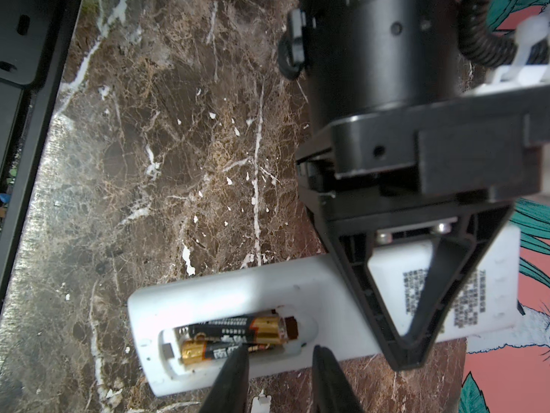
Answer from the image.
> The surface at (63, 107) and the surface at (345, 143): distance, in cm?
It's about 27 cm.
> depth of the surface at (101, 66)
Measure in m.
The depth is 0.24 m.
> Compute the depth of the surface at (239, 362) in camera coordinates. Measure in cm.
Looks like 8 cm.
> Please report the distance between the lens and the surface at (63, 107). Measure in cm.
Somewhere near 23 cm.
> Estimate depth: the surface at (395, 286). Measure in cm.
That's 11 cm.
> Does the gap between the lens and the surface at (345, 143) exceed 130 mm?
no
